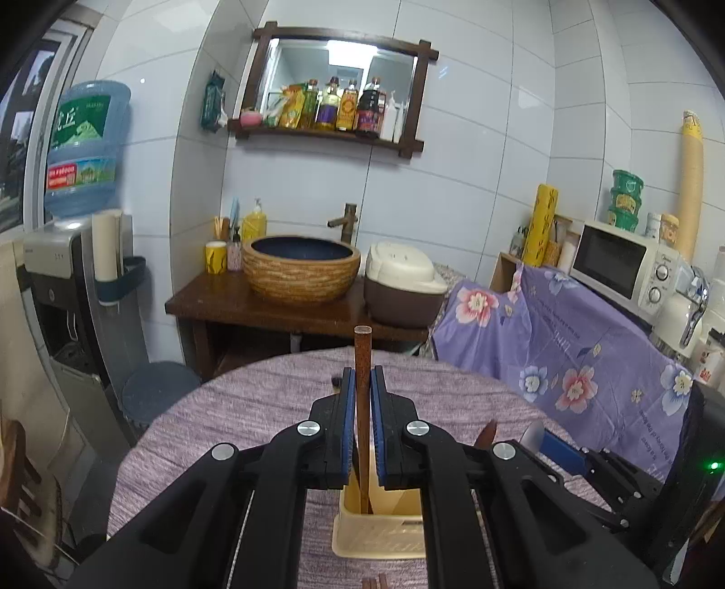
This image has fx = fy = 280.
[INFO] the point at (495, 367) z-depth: 77 centimeters
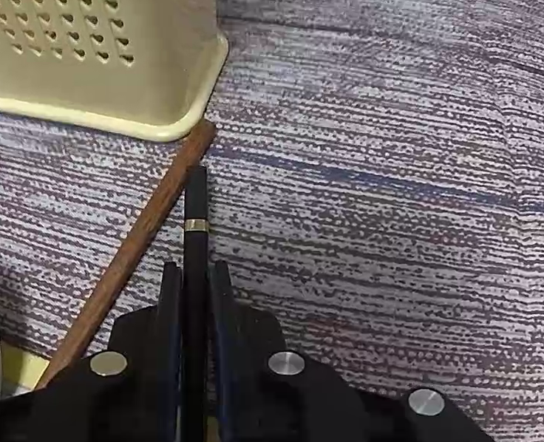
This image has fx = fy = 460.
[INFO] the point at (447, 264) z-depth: 14 centimeters
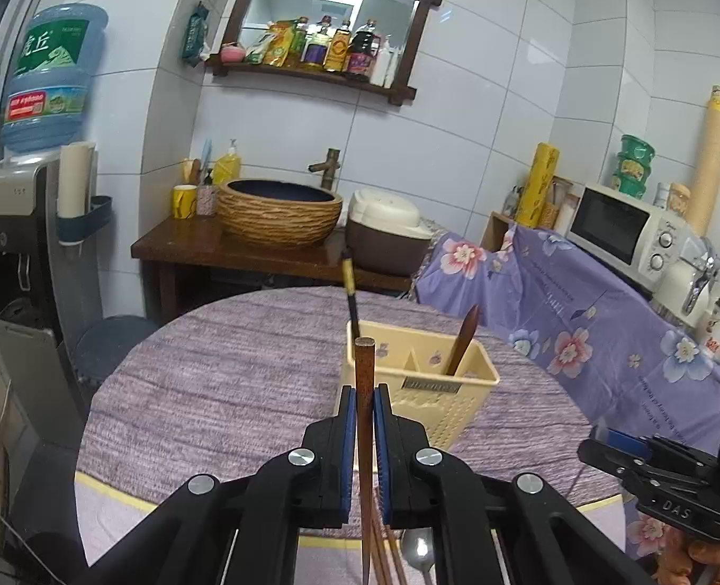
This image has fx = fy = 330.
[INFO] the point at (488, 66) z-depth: 104 centimeters
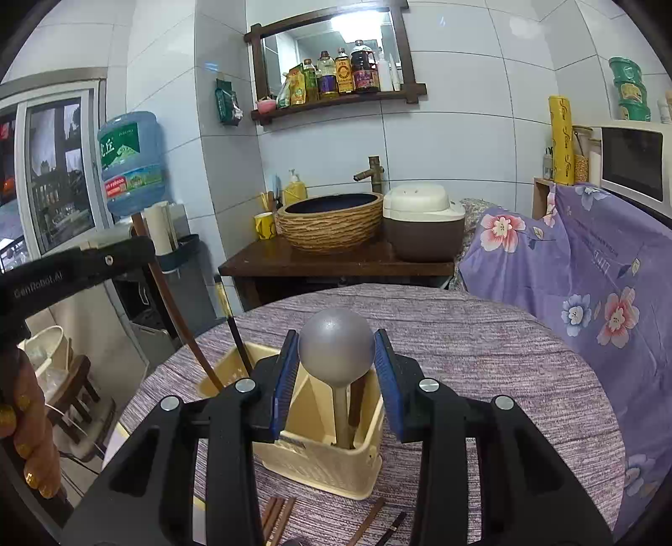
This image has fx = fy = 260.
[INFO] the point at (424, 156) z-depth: 97 centimeters
